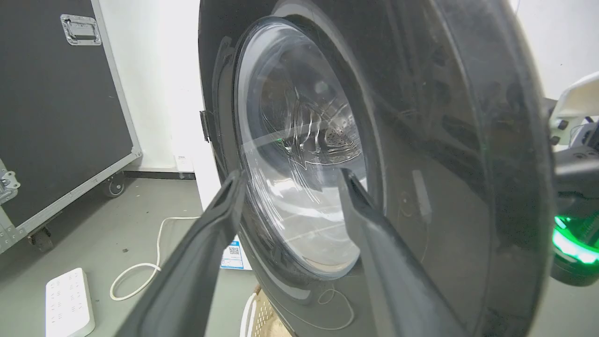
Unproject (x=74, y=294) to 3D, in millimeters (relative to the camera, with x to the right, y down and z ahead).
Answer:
(-614, 364, 592)

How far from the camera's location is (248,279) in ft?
2.153

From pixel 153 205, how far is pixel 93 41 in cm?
69.9

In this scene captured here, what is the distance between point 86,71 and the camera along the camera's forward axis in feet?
2.751

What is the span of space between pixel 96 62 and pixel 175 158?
50.5 cm

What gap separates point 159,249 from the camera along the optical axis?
77.3cm

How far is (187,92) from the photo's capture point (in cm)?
44.1

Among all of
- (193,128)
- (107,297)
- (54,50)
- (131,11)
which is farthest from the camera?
(131,11)

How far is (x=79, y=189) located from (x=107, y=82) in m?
0.454

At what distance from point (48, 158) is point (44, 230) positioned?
0.253 meters

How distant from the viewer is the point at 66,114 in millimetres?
780

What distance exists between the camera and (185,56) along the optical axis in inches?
16.27

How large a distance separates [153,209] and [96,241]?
21.8cm

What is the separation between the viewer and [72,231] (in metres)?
0.865

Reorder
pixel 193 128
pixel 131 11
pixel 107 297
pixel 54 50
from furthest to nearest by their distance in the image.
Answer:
pixel 131 11, pixel 54 50, pixel 107 297, pixel 193 128

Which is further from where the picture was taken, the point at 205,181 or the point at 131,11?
the point at 131,11

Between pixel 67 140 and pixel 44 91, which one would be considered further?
pixel 67 140

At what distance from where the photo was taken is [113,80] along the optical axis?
96.5cm

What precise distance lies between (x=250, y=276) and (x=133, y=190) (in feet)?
2.770

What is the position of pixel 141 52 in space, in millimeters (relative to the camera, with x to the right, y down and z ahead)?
(-663, -467, 943)

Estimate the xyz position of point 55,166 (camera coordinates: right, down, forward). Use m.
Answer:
(-0.843, 0.014, 0.757)

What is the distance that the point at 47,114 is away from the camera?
2.354 ft

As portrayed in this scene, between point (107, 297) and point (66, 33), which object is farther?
point (66, 33)
